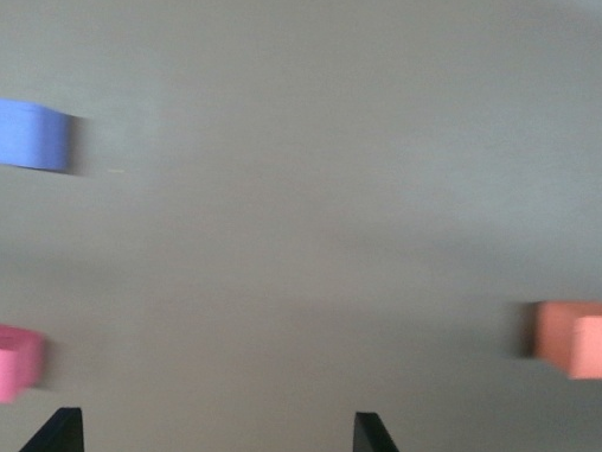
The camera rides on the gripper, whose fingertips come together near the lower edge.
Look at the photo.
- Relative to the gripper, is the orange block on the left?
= nope
